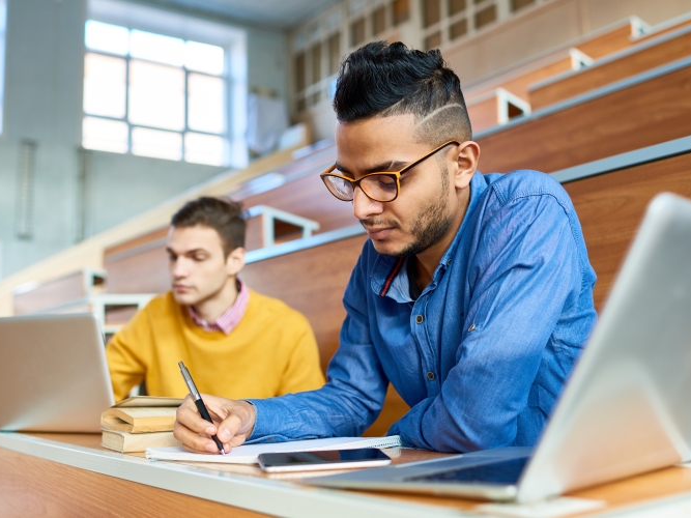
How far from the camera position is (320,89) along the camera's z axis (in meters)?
7.13

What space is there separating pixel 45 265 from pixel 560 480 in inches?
174

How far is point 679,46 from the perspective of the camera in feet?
6.81

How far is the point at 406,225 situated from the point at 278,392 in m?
0.85

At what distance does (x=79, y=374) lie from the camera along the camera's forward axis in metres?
1.05

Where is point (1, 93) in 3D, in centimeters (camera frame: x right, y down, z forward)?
(-282, -136, 580)

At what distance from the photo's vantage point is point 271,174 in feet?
15.1

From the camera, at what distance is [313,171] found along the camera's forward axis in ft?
8.11

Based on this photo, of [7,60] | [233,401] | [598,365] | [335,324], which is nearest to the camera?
[598,365]

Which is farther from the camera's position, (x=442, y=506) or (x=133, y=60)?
(x=133, y=60)

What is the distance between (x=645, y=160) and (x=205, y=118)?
637cm

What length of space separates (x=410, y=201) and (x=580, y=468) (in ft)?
1.57

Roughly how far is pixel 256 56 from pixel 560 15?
3573 millimetres

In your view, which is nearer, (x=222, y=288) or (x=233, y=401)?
(x=233, y=401)

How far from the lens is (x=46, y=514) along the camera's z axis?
2.86 ft

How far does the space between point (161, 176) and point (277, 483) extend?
6.30 metres

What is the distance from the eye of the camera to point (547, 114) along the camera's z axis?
1628 mm

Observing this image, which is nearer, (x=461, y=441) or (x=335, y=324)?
(x=461, y=441)

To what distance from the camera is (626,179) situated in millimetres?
1120

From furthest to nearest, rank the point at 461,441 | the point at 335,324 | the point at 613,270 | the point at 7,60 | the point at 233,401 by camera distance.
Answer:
the point at 7,60 > the point at 335,324 > the point at 613,270 > the point at 233,401 > the point at 461,441

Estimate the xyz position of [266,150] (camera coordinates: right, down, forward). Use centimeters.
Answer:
(-78, -107, 701)

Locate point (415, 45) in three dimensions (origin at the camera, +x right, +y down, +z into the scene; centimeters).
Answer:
(62, -188, 621)

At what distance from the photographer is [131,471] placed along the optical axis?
0.70 meters
